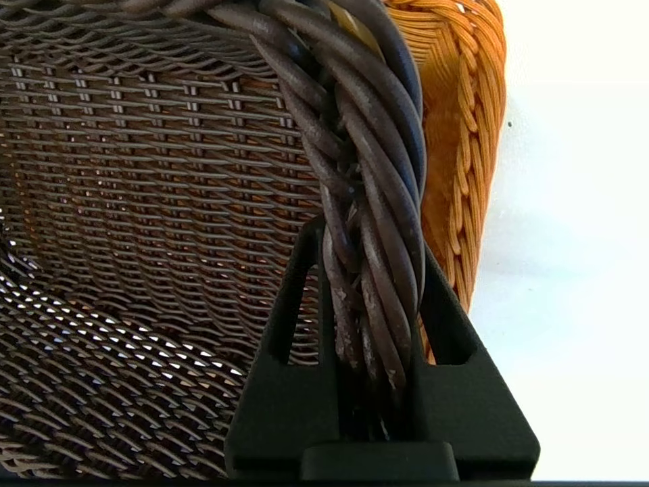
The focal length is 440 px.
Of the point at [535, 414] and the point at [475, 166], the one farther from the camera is the point at [535, 414].
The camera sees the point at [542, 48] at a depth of 24 centimeters.
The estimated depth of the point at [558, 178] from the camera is 26 centimeters.
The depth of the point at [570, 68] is 24 centimeters.
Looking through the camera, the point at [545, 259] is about 27 centimeters away.
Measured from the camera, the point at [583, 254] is 26 centimeters away.
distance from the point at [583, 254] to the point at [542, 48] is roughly 12 centimeters
